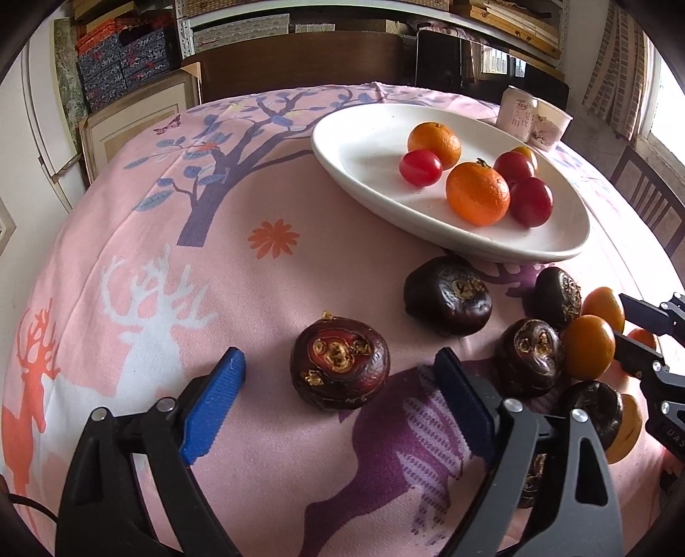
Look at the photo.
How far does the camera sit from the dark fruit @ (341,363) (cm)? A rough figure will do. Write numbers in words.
ten centimetres
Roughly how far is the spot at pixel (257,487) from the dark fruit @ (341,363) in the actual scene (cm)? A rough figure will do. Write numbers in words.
seven centimetres
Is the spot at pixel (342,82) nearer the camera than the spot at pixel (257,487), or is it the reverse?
the spot at pixel (257,487)
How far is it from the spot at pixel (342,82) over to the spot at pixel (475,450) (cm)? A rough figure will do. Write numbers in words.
one hundred sixteen centimetres
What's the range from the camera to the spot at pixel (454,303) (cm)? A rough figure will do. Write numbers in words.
eleven centimetres
